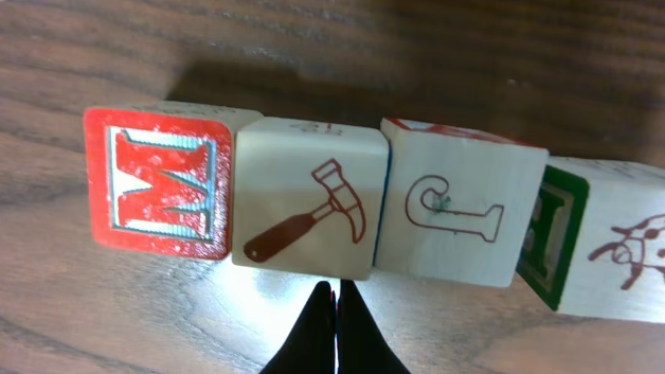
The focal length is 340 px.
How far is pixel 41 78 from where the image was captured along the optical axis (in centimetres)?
9.5

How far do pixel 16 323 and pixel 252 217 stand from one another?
11.2 centimetres

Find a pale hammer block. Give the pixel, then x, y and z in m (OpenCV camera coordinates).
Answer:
(310, 196), at (-0.004, 0.002, 0.069)

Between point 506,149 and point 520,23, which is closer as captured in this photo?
point 506,149

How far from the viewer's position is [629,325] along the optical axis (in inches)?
4.23

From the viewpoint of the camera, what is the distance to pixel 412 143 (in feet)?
0.215

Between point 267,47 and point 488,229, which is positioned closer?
point 488,229

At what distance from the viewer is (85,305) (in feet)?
0.376

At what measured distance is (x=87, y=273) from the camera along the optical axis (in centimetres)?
11.1

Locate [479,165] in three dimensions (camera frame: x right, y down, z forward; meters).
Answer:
(0.028, -0.004, 0.066)

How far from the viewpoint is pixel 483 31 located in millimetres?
87

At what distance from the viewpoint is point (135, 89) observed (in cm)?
9.5

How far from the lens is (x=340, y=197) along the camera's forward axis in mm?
69

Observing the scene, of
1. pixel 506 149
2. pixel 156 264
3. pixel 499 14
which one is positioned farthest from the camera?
pixel 156 264

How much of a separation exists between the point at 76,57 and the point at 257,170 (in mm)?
69

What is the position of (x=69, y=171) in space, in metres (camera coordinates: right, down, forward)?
(-0.079, -0.005, 0.102)

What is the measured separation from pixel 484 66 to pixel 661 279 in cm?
6.0

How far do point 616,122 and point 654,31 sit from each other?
0.074 ft
